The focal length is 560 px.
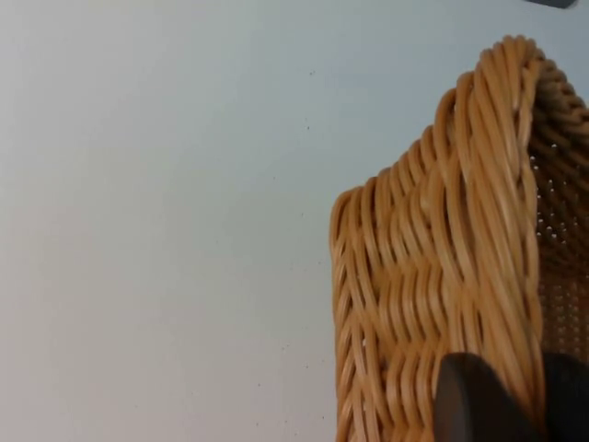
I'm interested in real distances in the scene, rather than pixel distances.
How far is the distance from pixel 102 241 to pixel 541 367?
21.5 cm

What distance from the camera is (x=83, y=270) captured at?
266mm

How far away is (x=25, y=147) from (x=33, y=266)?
0.059 meters

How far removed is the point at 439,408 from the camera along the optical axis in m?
0.116

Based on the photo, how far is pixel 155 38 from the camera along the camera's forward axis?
1.071 feet

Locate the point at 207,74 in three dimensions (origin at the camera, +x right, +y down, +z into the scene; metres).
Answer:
(-0.053, -0.092, 0.333)

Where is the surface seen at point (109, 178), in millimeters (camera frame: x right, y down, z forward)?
(-95, -27, 286)

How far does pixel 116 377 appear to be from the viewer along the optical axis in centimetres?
25.6

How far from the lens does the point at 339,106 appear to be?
370mm

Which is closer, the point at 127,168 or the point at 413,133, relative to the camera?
the point at 127,168

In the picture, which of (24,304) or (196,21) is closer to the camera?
(24,304)

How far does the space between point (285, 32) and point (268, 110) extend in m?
0.064

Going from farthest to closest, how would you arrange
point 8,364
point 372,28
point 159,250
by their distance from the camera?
point 372,28, point 159,250, point 8,364

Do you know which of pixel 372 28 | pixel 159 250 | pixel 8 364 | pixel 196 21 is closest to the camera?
pixel 8 364

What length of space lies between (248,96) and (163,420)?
0.620ft

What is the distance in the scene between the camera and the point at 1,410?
233mm

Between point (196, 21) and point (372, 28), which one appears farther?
point (372, 28)

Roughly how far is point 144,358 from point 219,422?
0.153 feet

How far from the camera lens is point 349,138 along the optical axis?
1.195 ft

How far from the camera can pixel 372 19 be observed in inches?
16.22

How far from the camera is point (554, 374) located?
11.3 centimetres

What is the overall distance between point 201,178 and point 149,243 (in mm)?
48

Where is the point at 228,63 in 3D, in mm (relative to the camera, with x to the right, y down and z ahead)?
(-42, -101, 343)
